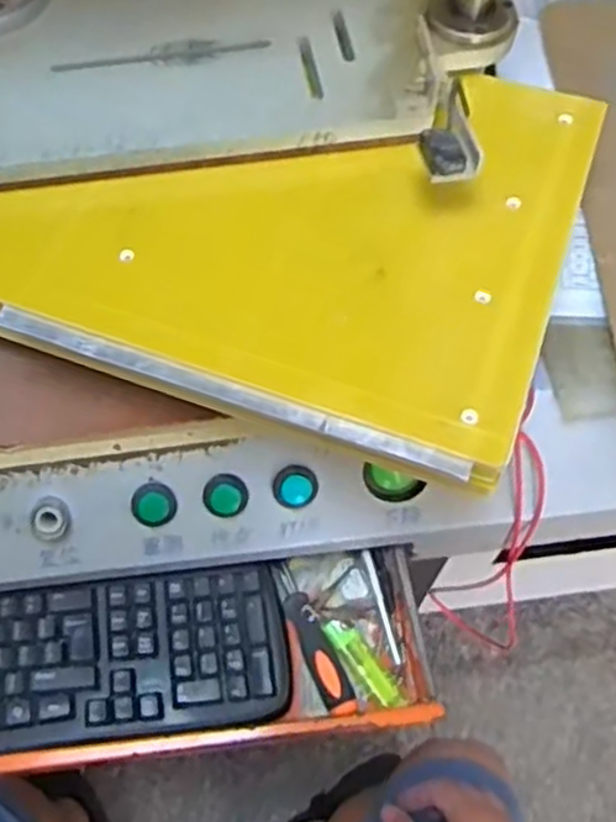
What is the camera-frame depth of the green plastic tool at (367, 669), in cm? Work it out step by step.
Opposite edges: (331, 619), (395, 706)
True size parallel to the image plane ≈ 8.0 cm
Size in pixels = √((395 - 331)² + (706 - 619)²) = 108 px
Focal length ≈ 840 px
Depth = focal length × true size / size in pixels = 840 × 8.0 / 108 = 62.2 cm
